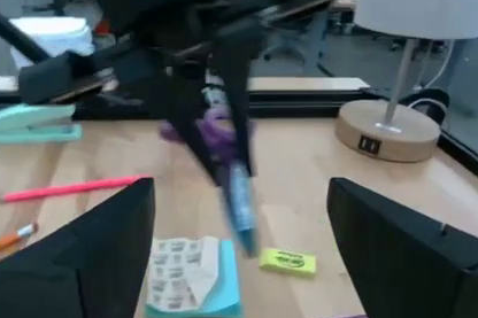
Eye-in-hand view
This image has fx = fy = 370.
The sideways and vertical offset from the gripper's axis to the pen at [28, 230] is 179 mm to the left and 158 mm down.
Only counting the approach direction, the pen at [28, 230] is forward of the fingertip plane by 198 mm.
